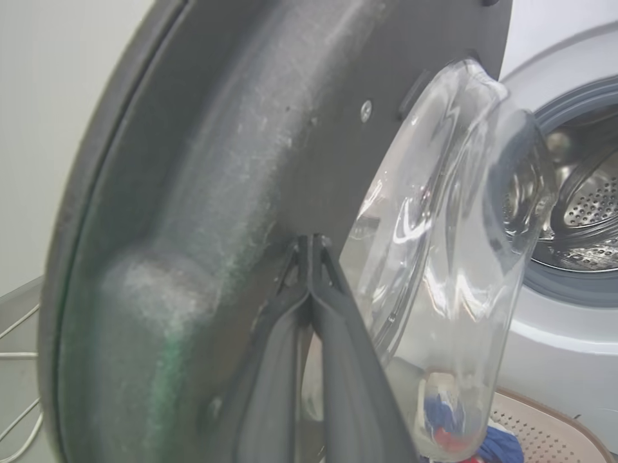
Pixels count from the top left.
Query: Along the viewing direction, how far away is point (520, 323)? Give it in millimeters. Leave out the unit.
Result: 530
Query: Between point (58, 171) and point (520, 323), how far is it? Give it in millimeters. Leave out the unit.
Result: 985
Query: Has point (10, 334) got more than 450 mm of space between it and the camera? Write 1 for yes and 0 for no.
Result: 1
Query: I'm trying to tell which is farther from the camera, point (588, 420) or point (17, 339).
Result: point (17, 339)
Query: Judging by depth only, is point (58, 171) nearer to the viewer than point (570, 92)? Write 1 for yes and 0 for no.
Result: 0
